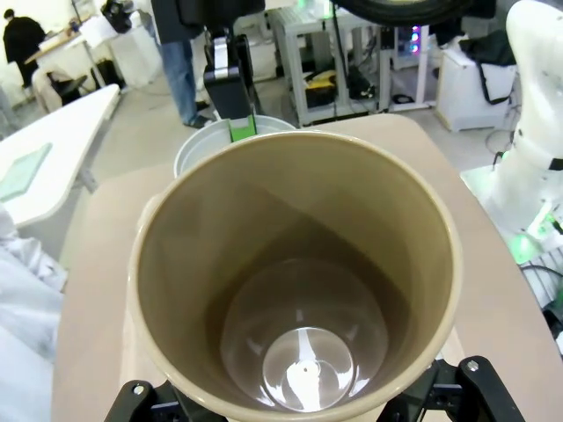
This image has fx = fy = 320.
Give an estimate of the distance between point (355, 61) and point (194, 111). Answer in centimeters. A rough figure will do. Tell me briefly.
From point (355, 61) to point (194, 111) it is 124 centimetres.
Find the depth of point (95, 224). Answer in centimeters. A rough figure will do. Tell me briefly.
In camera coordinates, point (95, 224) has a depth of 46 centimetres.
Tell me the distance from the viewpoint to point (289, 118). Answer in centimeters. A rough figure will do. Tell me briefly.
In camera coordinates, point (289, 118) has a depth of 207 centimetres.
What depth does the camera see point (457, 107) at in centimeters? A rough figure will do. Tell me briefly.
Judging by eye, point (457, 107) is 176 centimetres from the camera.
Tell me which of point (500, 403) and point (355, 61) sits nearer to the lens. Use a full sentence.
In the comparison between point (500, 403) and point (355, 61), the closer to the camera is point (500, 403).
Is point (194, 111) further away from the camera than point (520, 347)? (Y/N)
Y
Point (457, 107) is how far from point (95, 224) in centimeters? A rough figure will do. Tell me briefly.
distance from point (95, 224) to point (457, 107) is roughly 206 centimetres
